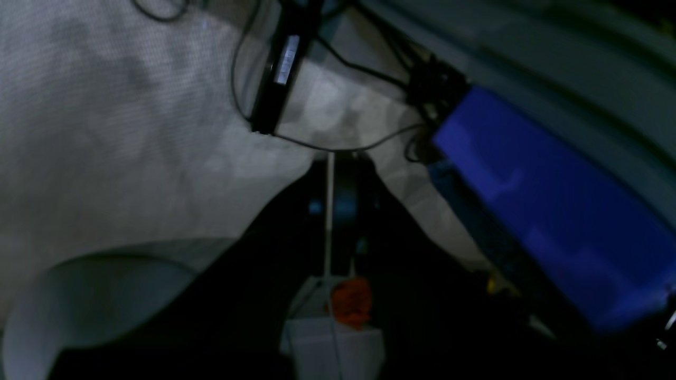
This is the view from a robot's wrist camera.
Query: Estimate the camera's range to the surface at column 625, row 206. I need it in cm. Round it.
Result: 10
Query: How far apart, point to point, are the surface at column 572, row 283 and the surface at column 584, row 174? I need it in cm. Round it.
Result: 4
Query: Of the surface at column 506, row 163 and the surface at column 572, row 283, which has the smaller depth?
Result: surface at column 572, row 283
Query: Need depth of the surface at column 522, row 217 from the camera. I need it in cm. Round it.
Result: 12
Query: quick q: the surface at column 661, row 247 under 20 cm from the cam?
Result: yes
Query: Please report the distance between the lens and the surface at column 596, row 199. I need it in cm. Round it.
Result: 10
Query: For this image, determine the depth of the surface at column 584, row 174. I need it in cm. Round it.
Result: 11
